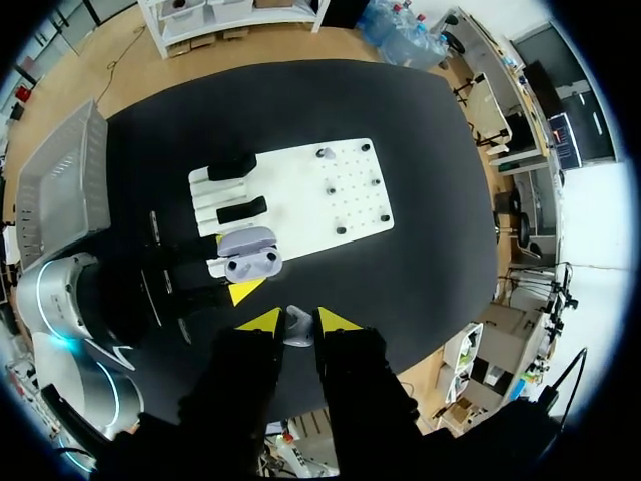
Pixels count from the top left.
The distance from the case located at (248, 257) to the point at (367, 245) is 9 inches.
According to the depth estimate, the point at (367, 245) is 13 inches from the camera.
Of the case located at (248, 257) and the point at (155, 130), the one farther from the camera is the point at (155, 130).
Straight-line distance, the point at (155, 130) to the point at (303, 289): 14 inches.
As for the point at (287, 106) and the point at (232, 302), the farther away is the point at (287, 106).
